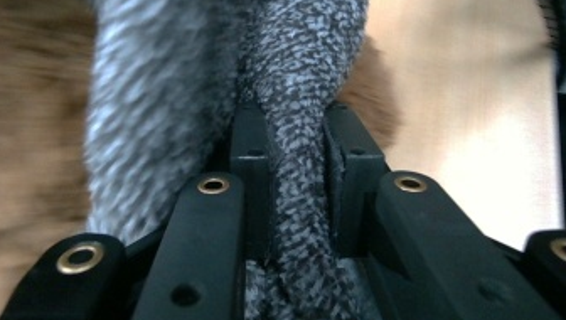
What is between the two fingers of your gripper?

Speckled grey fabric

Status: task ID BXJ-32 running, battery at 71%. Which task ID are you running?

I am running task ID BXJ-32.

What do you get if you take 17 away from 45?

28

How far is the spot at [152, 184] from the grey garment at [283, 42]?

Looks like 2.0 in.

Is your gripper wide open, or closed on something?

Closed on something

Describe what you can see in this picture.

Black gripper fingers are holding a piece of speckled grey fabric, with a blurry brown, fuzzy-looking area and a light tan surface behind it.

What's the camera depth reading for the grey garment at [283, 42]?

Somewhere near 3.8 in.

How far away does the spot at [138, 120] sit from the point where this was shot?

Its depth is about 3.1 in.

